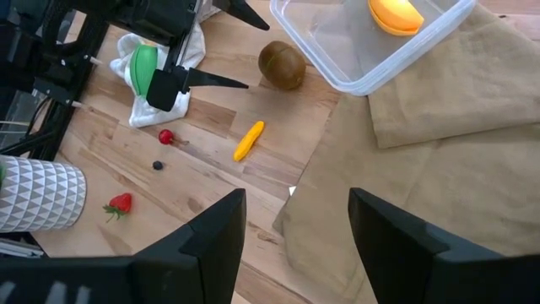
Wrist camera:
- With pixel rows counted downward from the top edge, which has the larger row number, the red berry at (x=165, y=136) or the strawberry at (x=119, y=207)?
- the strawberry
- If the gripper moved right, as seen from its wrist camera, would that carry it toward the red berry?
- no
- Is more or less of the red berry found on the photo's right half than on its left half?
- less
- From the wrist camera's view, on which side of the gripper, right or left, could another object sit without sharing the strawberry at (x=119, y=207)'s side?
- right
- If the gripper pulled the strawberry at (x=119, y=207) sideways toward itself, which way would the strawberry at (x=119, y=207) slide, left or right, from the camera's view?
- right
